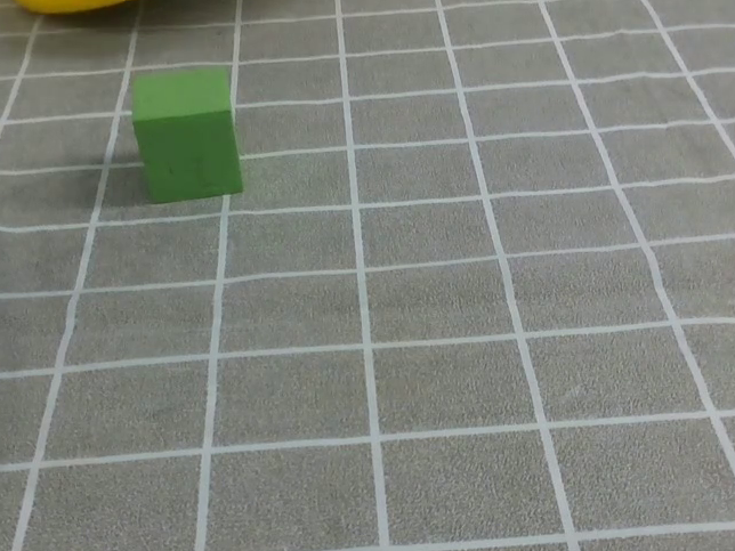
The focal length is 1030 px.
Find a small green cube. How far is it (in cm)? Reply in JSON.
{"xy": [179, 100], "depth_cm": 35.3}
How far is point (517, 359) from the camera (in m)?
0.306
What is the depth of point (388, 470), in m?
0.278
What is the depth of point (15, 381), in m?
0.312
